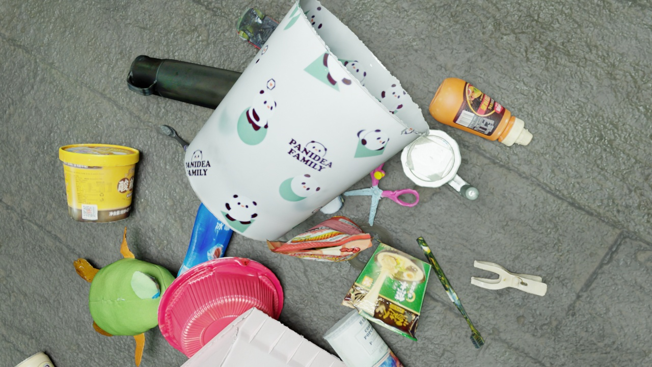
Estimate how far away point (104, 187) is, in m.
0.717
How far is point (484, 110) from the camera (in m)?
0.637
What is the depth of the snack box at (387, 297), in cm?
68.3
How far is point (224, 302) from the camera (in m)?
0.671
